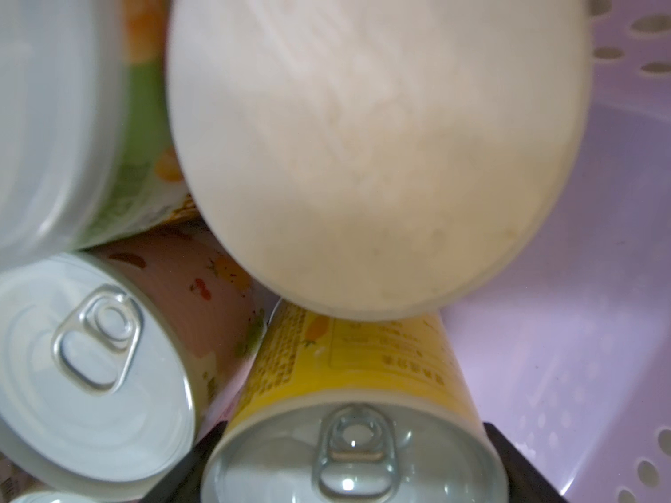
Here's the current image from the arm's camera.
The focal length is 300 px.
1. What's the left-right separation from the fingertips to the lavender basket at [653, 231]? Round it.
0.11m to the right
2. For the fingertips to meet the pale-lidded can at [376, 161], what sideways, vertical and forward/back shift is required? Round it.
0.00m to the right, 0.08m up and 0.01m back
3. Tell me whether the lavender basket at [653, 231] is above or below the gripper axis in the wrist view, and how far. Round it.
0.05m up
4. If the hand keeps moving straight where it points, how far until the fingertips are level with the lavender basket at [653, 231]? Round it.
about 0.04m
